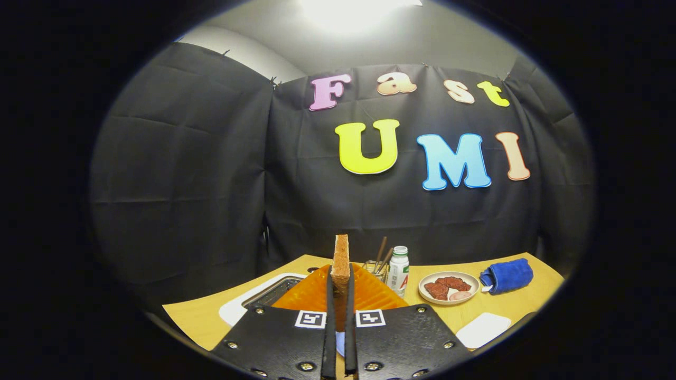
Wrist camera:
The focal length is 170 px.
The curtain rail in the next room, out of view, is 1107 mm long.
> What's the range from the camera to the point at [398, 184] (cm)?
around 72.7 cm
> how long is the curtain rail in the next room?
The curtain rail in the next room is 1107 mm long.
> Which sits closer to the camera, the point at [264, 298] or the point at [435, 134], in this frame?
the point at [264, 298]
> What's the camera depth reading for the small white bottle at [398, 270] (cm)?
around 37.8 cm
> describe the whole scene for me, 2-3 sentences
A gripper with two dark fingers and black-and-white markers reaches over a yellowish tabletop holding a white bottle, a plate of reddish food-like pieces and a rolled blue cloth. Black fabric hangs behind the table, with colorful letters on it spelling "Fast UMI". The view is a round fisheye image with black corners and a bright light at the top.
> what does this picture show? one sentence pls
A fisheye view from a gripper over a tabletop with assorted items, in front of a black curtain decorated with colorful letters.
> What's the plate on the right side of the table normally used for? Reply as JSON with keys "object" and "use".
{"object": "plate", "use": "holding or serving food"}
